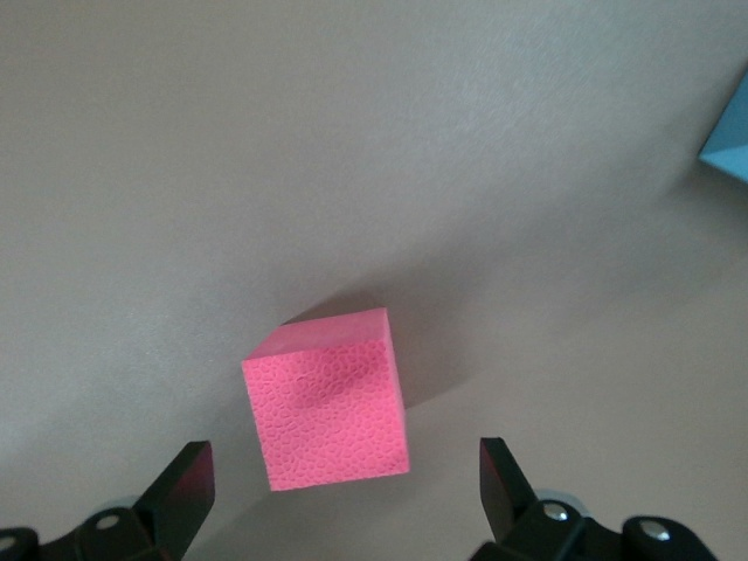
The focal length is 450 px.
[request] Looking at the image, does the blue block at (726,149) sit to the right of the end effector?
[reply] Yes
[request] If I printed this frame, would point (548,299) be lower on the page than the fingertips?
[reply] No
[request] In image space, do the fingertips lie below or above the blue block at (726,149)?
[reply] Below
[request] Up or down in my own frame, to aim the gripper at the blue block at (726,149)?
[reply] Up
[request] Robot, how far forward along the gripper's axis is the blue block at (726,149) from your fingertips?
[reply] 5.3 centimeters
